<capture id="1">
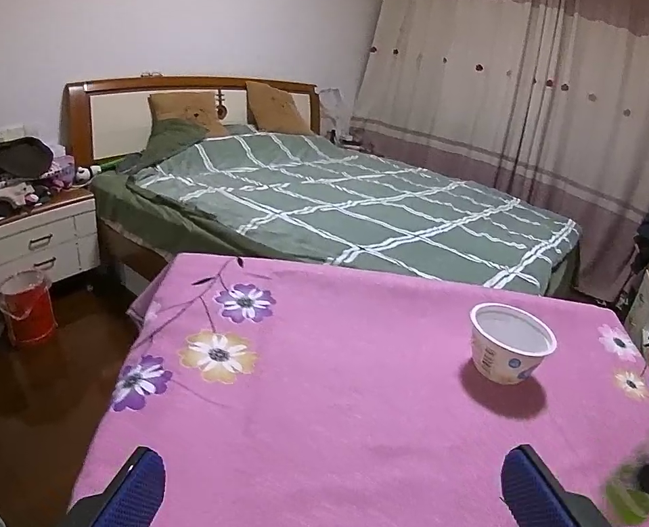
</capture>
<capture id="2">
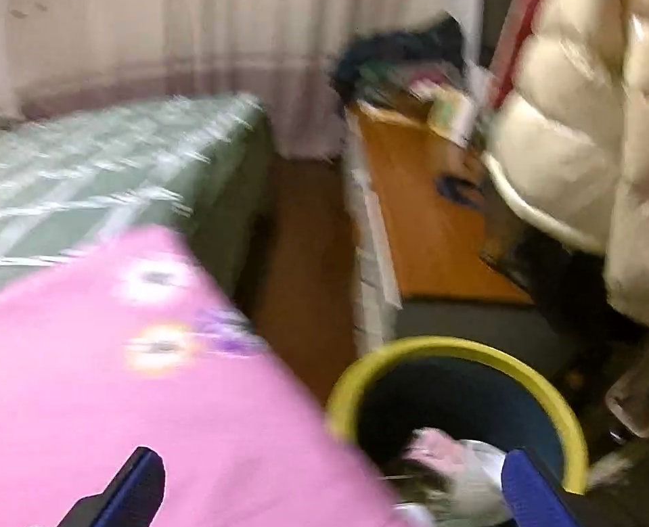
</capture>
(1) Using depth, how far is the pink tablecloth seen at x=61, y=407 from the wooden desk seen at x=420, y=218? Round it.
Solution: 0.8m
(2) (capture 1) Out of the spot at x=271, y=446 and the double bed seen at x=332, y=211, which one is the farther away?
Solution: the double bed seen at x=332, y=211
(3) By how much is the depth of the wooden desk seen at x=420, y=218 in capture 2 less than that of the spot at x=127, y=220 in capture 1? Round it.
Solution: 0.7m
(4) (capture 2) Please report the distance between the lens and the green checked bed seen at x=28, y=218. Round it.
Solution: 0.9m
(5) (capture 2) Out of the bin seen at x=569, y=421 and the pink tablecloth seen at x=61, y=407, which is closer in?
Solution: the pink tablecloth
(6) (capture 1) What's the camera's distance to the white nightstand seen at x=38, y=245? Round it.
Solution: 1.5m
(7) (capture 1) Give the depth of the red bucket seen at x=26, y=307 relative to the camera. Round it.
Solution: 1.3m
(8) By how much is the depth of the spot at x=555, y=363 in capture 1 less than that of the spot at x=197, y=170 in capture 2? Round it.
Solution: 0.7m
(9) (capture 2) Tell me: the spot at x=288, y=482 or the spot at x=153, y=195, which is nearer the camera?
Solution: the spot at x=288, y=482
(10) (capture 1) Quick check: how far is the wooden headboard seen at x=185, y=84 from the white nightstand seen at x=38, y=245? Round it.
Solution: 1.3m
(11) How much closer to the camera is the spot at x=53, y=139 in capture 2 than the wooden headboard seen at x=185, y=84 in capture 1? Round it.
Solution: 0.6m
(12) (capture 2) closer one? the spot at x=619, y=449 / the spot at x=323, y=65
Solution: the spot at x=619, y=449
